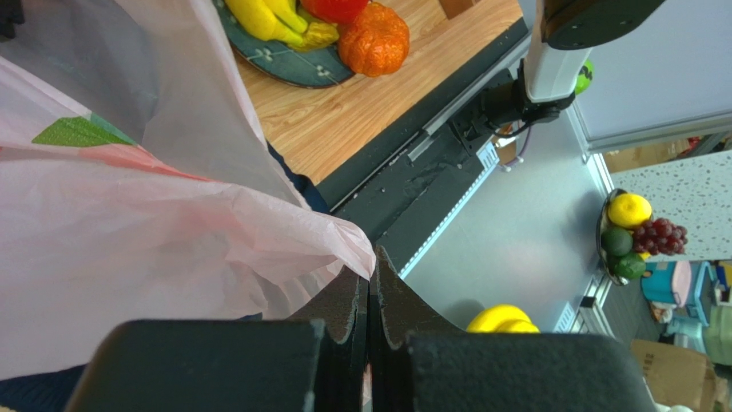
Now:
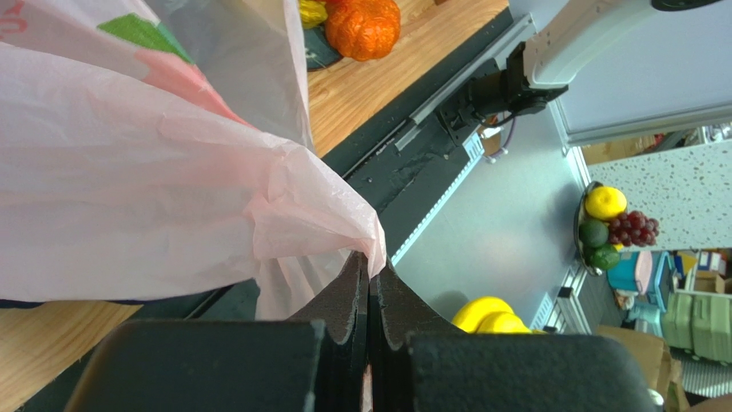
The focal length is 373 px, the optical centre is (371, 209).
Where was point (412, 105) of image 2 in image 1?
[425, 116]
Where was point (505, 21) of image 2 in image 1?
[520, 31]
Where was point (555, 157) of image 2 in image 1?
[574, 165]
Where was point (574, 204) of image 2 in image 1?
[596, 212]
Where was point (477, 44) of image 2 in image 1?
[491, 55]
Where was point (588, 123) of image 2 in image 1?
[609, 129]
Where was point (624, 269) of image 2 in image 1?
[660, 280]
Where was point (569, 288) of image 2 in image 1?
[592, 298]
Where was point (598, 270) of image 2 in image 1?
[623, 279]
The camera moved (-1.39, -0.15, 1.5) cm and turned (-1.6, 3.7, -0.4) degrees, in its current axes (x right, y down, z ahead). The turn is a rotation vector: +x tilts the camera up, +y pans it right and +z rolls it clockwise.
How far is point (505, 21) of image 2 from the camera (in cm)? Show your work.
Same point in image 1: (520, 31)
Lens distortion: small
Corrected for the turn = (520, 31) rotated by (1.6, -3.7, 0.4) degrees = (496, 23)
Disparity in x = 496 - 505 = -9 px, too small to triangulate
Depth ≈ 71.0 cm
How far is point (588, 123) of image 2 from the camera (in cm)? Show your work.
Same point in image 1: (609, 129)
Lens distortion: small
Corrected for the turn = (609, 129) rotated by (1.6, -3.7, 0.4) degrees = (578, 123)
Disparity in x = 578 - 588 = -10 px
Pixels from centre = 578 - 371 = 207 px
Depth = (focal length * move right - pixels from centre * move ahead) / disparity = (373 * (-1.39) - 207 * 1.5) / (-10) = (-518.47 - 310.5) / (-10) = -828.97 / (-10) = 82.9 cm
